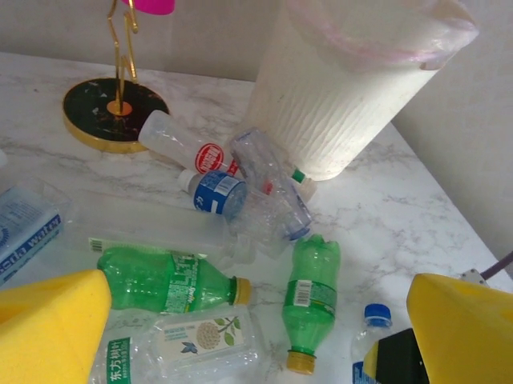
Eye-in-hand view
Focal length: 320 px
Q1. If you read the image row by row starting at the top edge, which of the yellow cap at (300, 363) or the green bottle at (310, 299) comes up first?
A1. the green bottle

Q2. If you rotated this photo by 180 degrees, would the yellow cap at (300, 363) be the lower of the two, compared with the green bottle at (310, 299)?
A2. no

